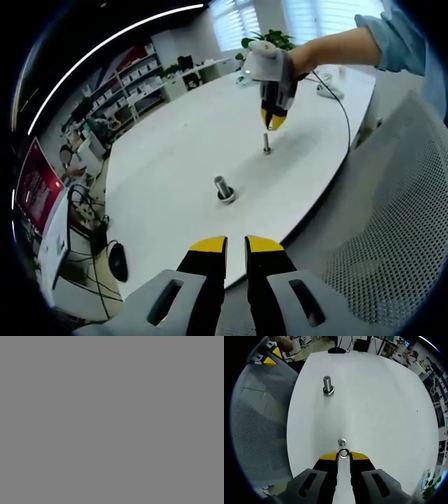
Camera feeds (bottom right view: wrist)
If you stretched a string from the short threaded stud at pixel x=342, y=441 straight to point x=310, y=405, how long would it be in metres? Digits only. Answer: 0.151
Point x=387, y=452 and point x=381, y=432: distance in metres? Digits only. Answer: 0.070
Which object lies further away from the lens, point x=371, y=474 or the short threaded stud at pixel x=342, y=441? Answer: short threaded stud at pixel x=342, y=441
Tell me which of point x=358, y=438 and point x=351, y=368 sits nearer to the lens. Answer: point x=358, y=438
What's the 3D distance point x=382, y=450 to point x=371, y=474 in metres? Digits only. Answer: 0.183
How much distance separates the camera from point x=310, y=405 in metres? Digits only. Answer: 0.220
